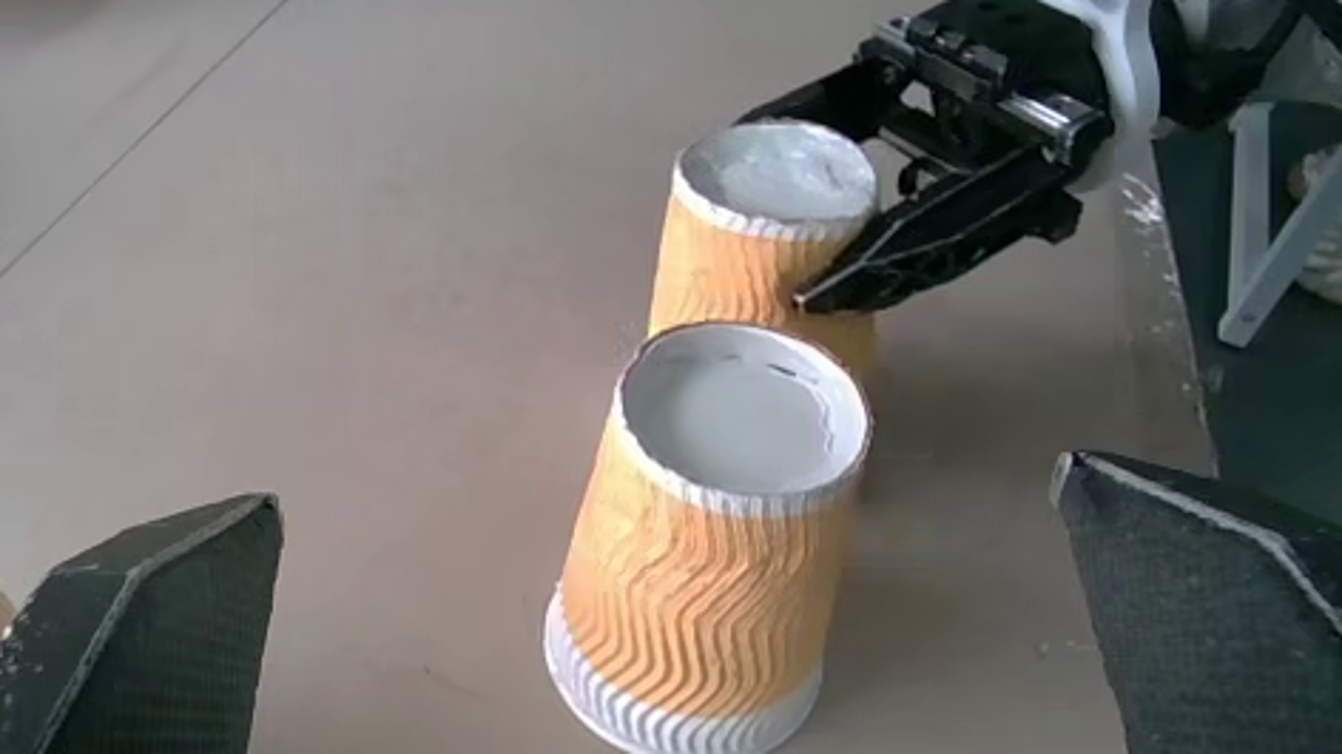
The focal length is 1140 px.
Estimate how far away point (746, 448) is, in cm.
22.2
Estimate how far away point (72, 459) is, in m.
0.309
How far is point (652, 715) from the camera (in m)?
0.251
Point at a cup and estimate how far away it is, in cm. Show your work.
Location: (686, 630)
Edges: (583, 506), (836, 584)
Size in pixels = sqrt((836 - 583)**2 + (584 - 506)**2) = 265 px
Actual size ~ 5.5 cm
Depth = focal length * actual size / size in pixels = 1140 * 5.5 / 265 = 23.7 cm
